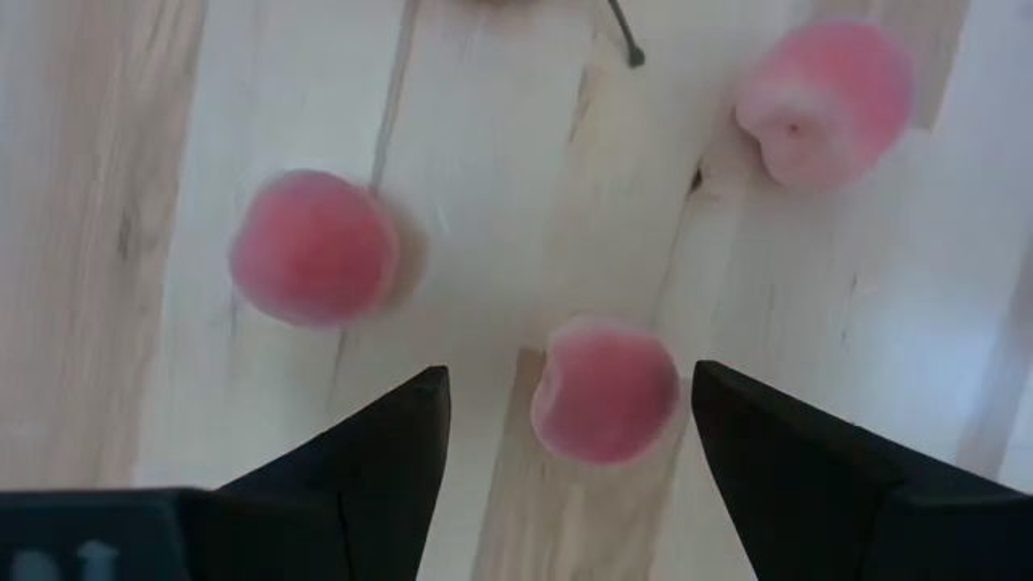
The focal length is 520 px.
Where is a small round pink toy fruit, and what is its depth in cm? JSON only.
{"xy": [602, 389], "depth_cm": 10.8}
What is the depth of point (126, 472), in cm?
12.7
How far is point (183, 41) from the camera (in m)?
0.118
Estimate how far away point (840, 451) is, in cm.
6.6
